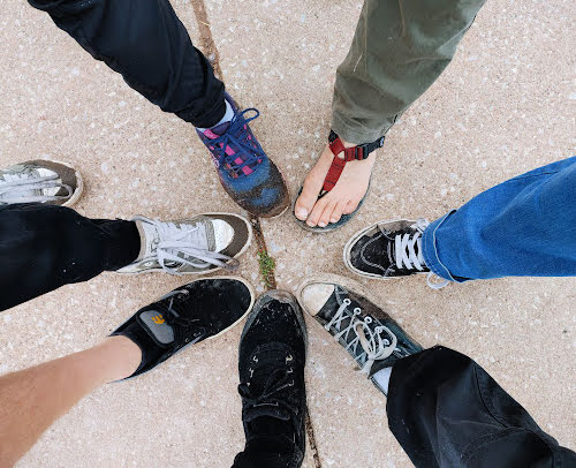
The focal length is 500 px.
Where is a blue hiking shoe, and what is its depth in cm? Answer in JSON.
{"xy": [245, 165], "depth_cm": 77.1}
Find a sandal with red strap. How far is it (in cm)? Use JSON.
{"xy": [338, 172], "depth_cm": 77.7}
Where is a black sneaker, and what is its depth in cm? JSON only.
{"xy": [187, 318], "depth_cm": 80.9}
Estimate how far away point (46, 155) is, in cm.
85.8
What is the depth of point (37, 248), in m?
0.575
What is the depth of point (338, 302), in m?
0.818
